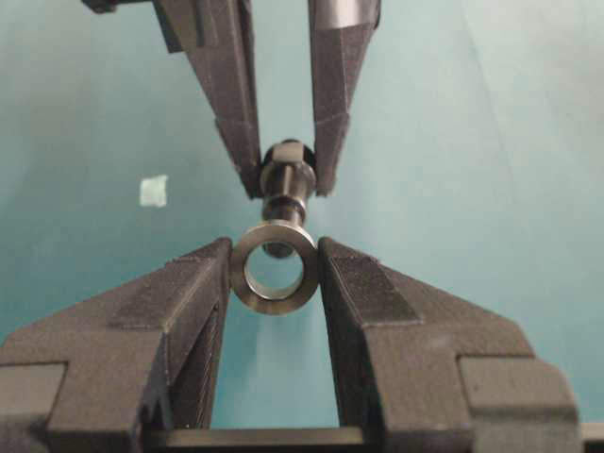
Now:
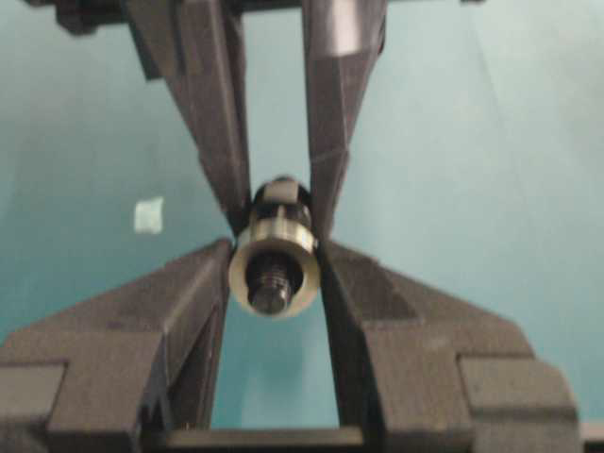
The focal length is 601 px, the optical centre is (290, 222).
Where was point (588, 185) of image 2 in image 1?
[574, 161]
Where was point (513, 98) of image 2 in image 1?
[502, 80]
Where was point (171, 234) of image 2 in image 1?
[175, 209]
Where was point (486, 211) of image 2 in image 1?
[476, 186]
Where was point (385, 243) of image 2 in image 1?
[380, 216]
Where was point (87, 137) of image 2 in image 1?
[93, 119]
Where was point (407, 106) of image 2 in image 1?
[399, 88]
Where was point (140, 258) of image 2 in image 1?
[146, 231]
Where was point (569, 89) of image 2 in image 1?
[556, 71]
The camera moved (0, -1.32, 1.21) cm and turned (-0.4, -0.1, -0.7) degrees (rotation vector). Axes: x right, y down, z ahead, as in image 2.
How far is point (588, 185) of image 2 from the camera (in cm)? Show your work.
Same point in image 1: (574, 161)
Lens distortion: small
Corrected for the turn = (574, 161) rotated by (0.4, 0.1, 0.7) degrees = (576, 160)
Shift in y = 160 - 185 = -25 px
Pixels from centre = 160 - 222 = -62 px
Depth = (focal length * move down - pixels from centre * move ahead) / shift = (601 * (-1.32) - (-62) * 1.21) / (-25) = (-793.32 - (-75.02)) / (-25) = -718.3 / (-25) = 28.7 cm
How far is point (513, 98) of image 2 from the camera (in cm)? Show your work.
Same point in image 1: (502, 80)
Lens distortion: small
Corrected for the turn = (502, 80) rotated by (0.4, 0.1, 0.7) degrees = (505, 78)
Shift in y = 78 - 98 = -20 px
Pixels from centre = 78 - 222 = -144 px
Depth = (focal length * move down - pixels from centre * move ahead) / shift = (601 * (-1.32) - (-144) * 1.21) / (-20) = (-793.32 - (-174.24)) / (-20) = -619.08 / (-20) = 31.0 cm
